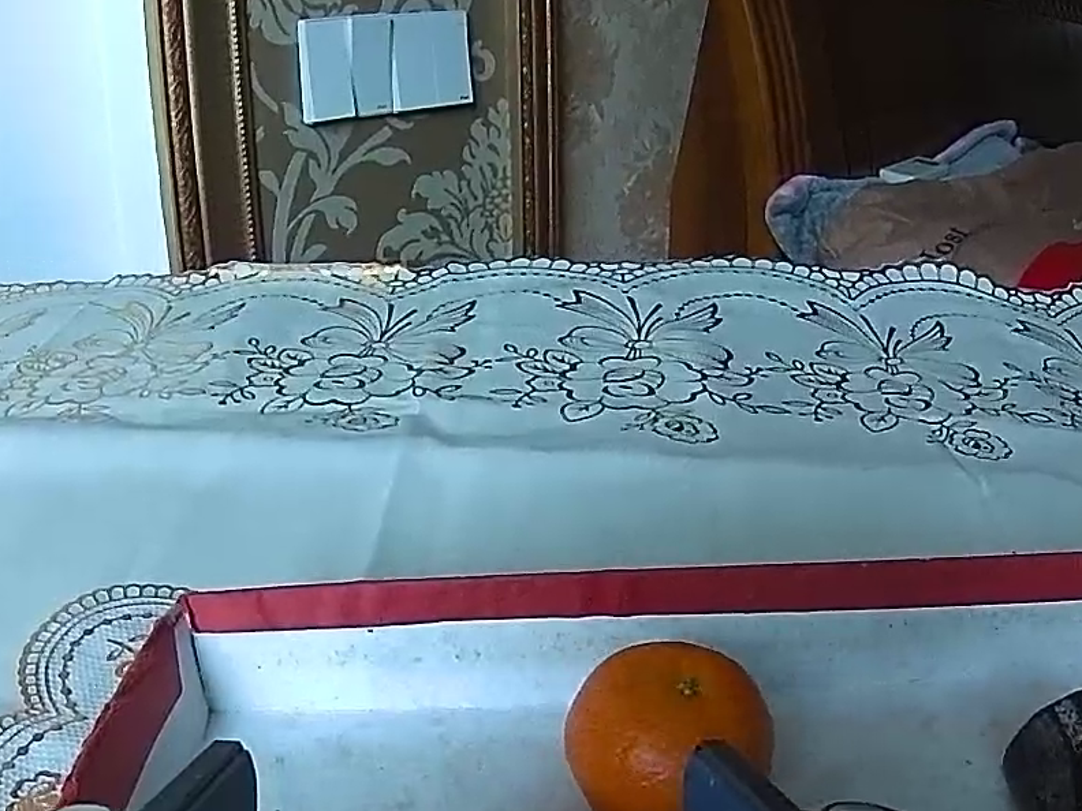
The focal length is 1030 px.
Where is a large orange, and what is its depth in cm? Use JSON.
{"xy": [653, 701], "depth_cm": 19.8}
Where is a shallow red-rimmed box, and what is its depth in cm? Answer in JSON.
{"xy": [395, 713], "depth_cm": 23.9}
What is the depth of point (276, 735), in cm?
23.5
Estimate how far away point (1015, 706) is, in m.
0.230
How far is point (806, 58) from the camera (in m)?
1.060
